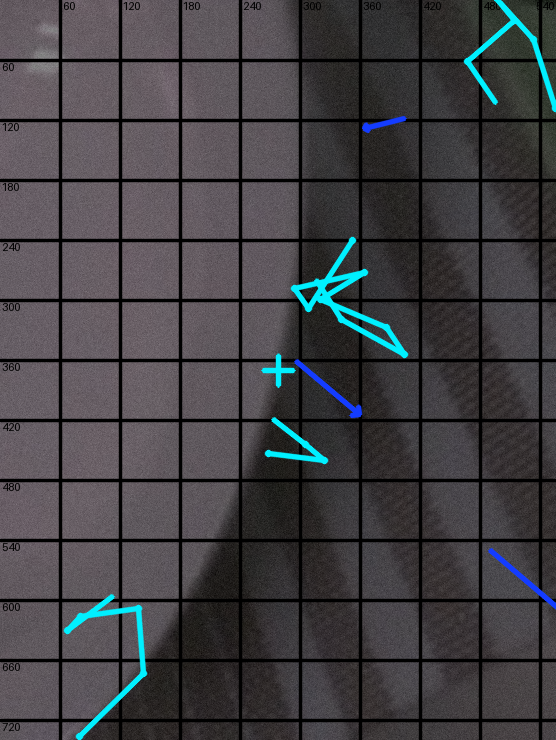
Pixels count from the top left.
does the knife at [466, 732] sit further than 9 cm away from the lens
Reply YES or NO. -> YES
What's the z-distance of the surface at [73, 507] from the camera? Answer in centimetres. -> 24.6 cm
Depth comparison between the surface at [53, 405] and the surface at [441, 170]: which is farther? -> the surface at [53, 405]
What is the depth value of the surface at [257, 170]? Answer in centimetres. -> 19.5 cm
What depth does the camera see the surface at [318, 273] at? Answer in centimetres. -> 22.2 cm
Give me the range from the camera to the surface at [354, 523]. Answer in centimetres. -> 20.2 cm
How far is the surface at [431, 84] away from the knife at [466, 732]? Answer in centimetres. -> 11.7 cm
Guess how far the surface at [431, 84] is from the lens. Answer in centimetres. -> 21.4 cm
